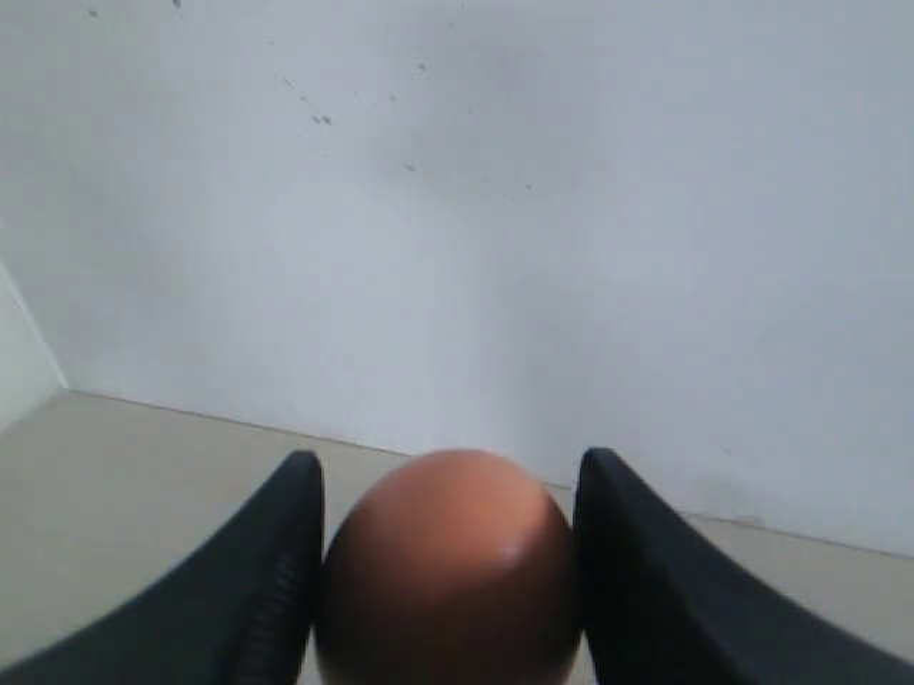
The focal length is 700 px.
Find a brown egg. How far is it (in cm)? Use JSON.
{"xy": [452, 578], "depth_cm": 9.5}
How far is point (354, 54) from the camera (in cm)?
47.0
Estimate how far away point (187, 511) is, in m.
0.658
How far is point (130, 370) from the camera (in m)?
0.837
